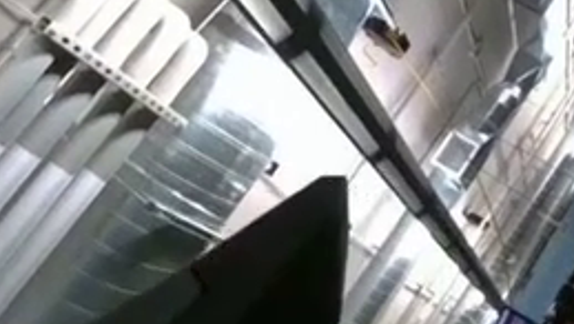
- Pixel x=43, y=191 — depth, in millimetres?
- around 2506 millimetres
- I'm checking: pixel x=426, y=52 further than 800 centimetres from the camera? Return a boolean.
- false
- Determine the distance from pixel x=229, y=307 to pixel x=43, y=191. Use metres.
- around 2.549 metres
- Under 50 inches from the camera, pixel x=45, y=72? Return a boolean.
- false
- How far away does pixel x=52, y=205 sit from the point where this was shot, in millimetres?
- around 2544 millimetres
